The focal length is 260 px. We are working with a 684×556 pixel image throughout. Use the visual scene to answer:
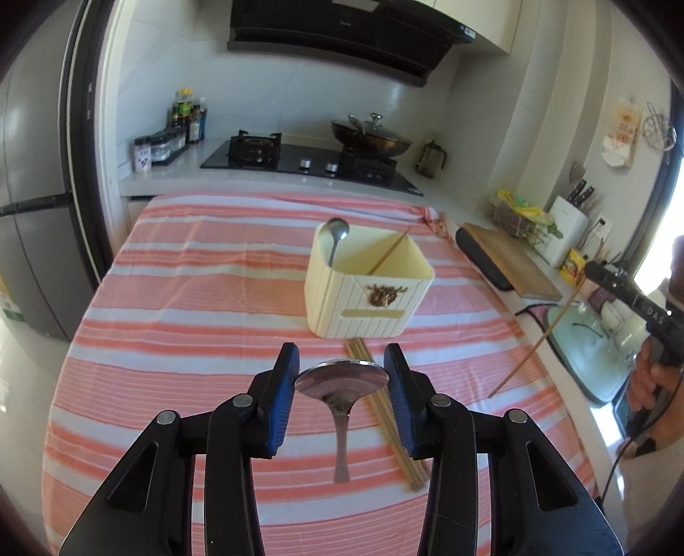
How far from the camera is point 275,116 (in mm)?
994

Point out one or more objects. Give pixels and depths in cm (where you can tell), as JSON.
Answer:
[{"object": "leaning chopstick", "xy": [387, 257], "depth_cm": 43.3}, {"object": "striped tablecloth", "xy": [193, 308], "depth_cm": 35.6}, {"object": "spoon", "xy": [342, 379]}, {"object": "cream utensil holder", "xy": [368, 295], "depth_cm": 33.6}]

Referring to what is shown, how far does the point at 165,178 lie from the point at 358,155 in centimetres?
66.0

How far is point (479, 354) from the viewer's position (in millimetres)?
424

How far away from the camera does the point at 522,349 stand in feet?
1.455

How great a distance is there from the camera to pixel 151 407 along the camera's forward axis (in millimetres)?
230

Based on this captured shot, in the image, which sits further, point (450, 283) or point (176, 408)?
point (450, 283)

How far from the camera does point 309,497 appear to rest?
0.686ft

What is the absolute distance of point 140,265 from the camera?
15.45 inches

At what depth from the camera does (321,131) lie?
108.7 centimetres

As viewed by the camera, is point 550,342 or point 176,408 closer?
point 176,408

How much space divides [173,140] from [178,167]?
151 mm

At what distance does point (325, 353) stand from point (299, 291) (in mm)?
128

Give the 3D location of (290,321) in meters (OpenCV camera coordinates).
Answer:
(-0.075, 0.058, 0.392)

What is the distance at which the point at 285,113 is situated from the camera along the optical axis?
99.7 centimetres

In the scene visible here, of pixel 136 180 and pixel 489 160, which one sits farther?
pixel 489 160

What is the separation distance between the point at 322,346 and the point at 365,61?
1.116 m

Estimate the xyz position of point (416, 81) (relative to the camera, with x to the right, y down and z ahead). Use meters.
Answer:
(0.350, -0.912, 0.903)
